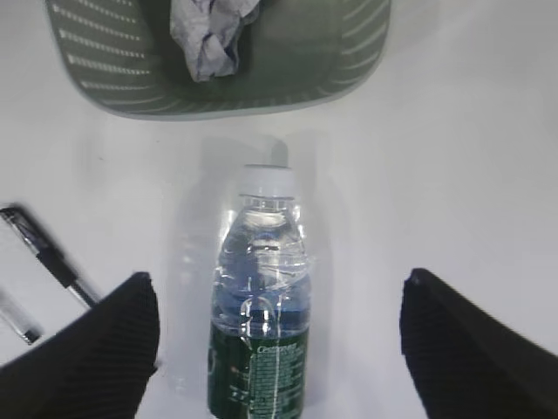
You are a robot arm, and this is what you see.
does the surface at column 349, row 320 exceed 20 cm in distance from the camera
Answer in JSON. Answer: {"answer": true}
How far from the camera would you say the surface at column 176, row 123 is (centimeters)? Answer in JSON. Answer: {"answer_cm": 28.4}
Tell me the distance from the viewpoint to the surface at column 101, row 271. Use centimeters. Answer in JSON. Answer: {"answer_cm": 29.9}
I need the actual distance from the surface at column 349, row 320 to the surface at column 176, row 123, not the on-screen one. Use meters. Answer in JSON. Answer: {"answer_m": 0.177}
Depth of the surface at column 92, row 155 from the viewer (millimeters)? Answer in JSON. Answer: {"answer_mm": 290}
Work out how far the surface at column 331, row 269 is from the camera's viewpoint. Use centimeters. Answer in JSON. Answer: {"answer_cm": 29.0}
